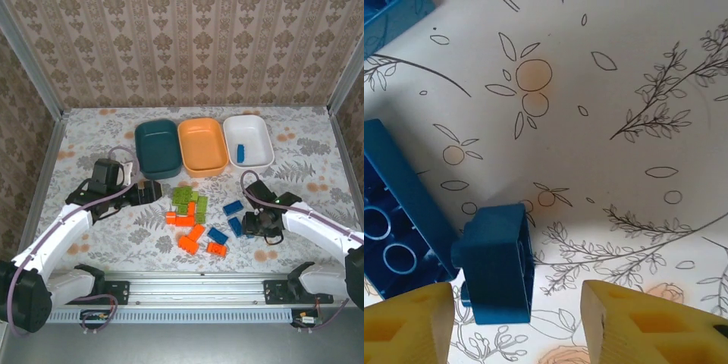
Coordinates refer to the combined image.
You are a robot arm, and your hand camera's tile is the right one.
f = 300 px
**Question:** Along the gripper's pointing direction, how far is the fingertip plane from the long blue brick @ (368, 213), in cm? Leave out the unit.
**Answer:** 2.2

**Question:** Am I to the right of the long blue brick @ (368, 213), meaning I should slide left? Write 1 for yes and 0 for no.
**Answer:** 1

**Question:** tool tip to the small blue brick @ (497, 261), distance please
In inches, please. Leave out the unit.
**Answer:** 0.5

